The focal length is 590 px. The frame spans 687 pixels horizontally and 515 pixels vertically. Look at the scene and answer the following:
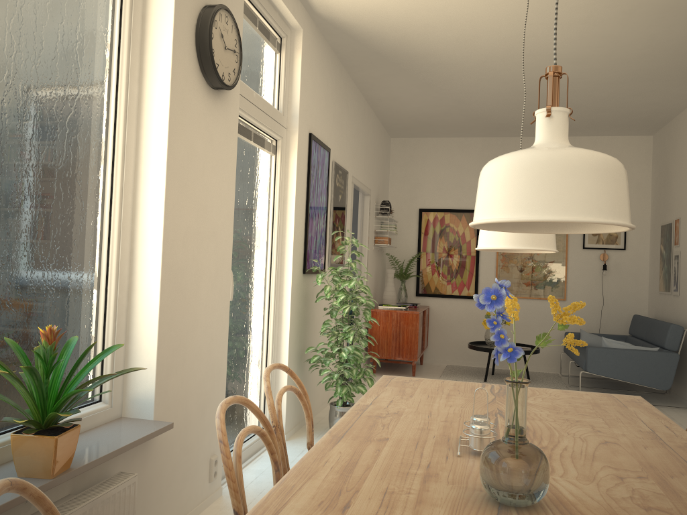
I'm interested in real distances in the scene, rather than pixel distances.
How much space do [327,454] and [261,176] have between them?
2.62 meters

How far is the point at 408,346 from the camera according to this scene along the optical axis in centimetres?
639

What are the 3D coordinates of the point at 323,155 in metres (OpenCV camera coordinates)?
(-0.16, -0.74, 4.53)

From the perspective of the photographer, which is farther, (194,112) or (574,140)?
(574,140)

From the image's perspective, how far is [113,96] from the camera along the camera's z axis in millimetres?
2283

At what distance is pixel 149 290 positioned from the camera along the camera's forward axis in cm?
235

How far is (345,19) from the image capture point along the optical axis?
416cm

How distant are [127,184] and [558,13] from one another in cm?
306

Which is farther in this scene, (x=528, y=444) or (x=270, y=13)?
(x=270, y=13)

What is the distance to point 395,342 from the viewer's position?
253 inches

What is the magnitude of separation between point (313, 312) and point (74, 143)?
2.65 metres

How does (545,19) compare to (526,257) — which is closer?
(545,19)

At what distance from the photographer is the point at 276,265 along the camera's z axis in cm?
390

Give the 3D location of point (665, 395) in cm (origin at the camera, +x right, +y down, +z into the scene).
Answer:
(327, 145, 604)

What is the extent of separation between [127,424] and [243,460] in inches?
53.4

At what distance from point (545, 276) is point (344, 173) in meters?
3.38

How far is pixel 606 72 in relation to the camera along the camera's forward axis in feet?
16.5

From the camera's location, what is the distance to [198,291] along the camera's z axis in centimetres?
266

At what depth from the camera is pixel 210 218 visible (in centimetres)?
275

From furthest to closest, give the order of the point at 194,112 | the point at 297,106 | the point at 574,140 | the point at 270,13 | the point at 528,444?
the point at 574,140 → the point at 297,106 → the point at 270,13 → the point at 194,112 → the point at 528,444

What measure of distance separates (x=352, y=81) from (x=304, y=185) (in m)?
1.78

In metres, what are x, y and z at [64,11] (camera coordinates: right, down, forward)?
(-0.94, -0.82, 2.01)

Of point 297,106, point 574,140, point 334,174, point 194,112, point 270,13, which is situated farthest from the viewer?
point 574,140
